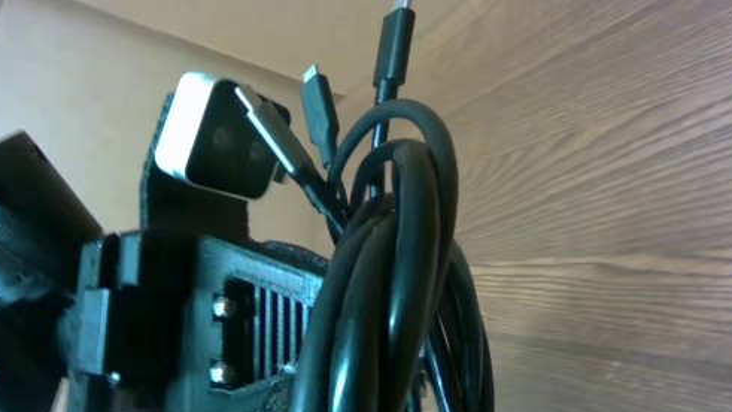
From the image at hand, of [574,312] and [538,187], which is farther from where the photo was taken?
[538,187]

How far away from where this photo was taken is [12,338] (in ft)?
0.684

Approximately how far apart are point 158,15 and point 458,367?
906 mm

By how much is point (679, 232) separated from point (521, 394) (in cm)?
19.9

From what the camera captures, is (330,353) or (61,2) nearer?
(330,353)

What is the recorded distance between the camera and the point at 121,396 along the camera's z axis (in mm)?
149

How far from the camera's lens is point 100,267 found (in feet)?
0.498

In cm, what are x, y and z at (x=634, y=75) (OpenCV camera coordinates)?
(22.5, -10.9, 41.7)

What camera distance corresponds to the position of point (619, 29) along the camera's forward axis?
442 mm

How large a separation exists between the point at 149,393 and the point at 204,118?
0.320 feet

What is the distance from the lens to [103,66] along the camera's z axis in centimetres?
92.2

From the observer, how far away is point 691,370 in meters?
0.329

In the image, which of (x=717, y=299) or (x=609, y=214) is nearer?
(x=717, y=299)

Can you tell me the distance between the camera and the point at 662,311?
1.161 feet

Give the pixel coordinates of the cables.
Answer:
[391, 296]

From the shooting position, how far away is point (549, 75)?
50.7 cm

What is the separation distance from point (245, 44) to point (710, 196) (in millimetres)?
779

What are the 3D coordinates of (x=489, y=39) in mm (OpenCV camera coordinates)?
(154, -207, 615)
